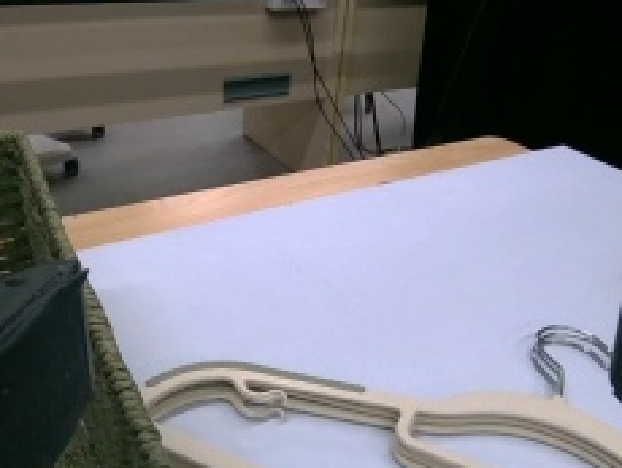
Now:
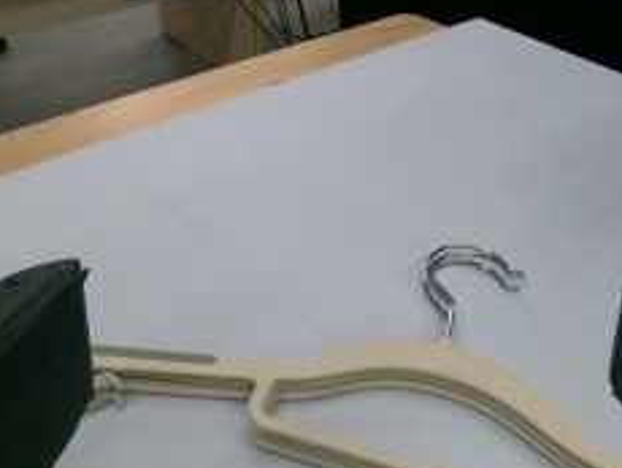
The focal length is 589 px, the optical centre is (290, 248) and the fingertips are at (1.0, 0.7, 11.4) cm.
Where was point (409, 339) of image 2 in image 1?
[527, 394]
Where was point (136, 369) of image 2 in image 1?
[300, 389]
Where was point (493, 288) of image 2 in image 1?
[593, 366]
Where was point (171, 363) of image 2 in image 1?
[329, 388]
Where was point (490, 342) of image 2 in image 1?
[596, 408]
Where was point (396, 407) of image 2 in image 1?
[516, 449]
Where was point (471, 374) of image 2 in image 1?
[583, 427]
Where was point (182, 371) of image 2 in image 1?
[338, 396]
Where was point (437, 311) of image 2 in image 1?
[545, 379]
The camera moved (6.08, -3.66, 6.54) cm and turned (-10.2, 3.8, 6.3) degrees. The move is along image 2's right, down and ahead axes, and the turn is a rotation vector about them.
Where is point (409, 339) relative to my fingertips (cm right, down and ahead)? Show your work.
Same point in image 1: (527, 394)
Lens distortion: small
Without the rotation = (527, 394) rotated by (10.2, -3.8, -6.3) degrees = (486, 261)
Parallax in y = 261 - 339 = -78 px
Pixels from centre = 261 - 248 = 13 px
Depth = (focal length × move down - pixels from centre × move ahead) / parallax = (589 × (-3.66) - 13 × 6.54) / (-78) = (-2155.74 - 85.02) / (-78) = -2240.76 / (-78) = 28.7 cm
Right of the camera = (x - centre x) × depth / focal length = (409 - 290) × 28.7 / 589 = 5.8 cm
Down from the camera = (y - centre y) × depth / focal length = (339 - 248) × 28.7 / 589 = 4.4 cm
Offset = (right, down, depth) - fingertips = (5.8, 4.4, 28.7) - (1.0, 0.7, 11.4) = (4.8, 3.7, 17.3) cm
Between the fingers? no
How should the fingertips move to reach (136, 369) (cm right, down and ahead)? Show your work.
Same point in image 1: (300, 389)
Lens distortion: small
Without the rotation = (300, 389) rotated by (10.2, -3.8, -6.3) degrees = (270, 282)
Parallax in x = 270 - 136 = 134 px
Pixels from centre = 270 - 290 = -20 px
Depth = (focal length × move right - pixels from centre × move ahead) / parallax = (589 × 6.08 - (-20) × 6.54) / 134 = (3581.12 - (-130.8)) / 134 = 3711.92 / 134 = 27.7 cm
Right of the camera = (x - centre x) × depth / focal length = (136 - 290) × 27.7 / 589 = -7.2 cm
Down from the camera = (y - centre y) × depth / focal length = (369 - 248) × 27.7 / 589 = 5.7 cm
Offset = (right, down, depth) - fingertips = (-7.2, 5.7, 27.7) - (1.0, 0.7, 11.4) = (-8.2, 5.0, 16.3) cm
Between the fingers? no
